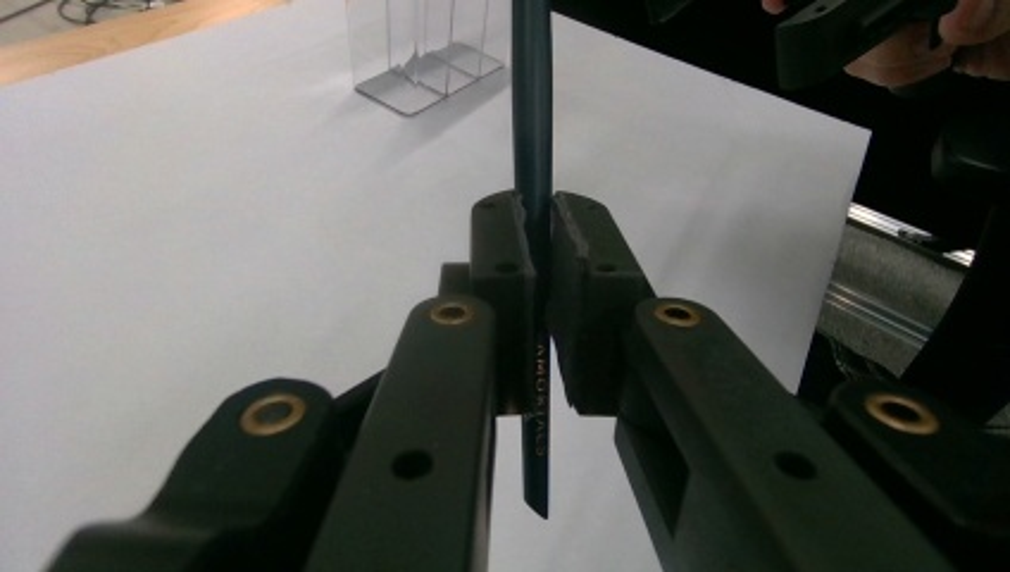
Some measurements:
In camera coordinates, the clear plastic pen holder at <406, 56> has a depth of 37 cm.
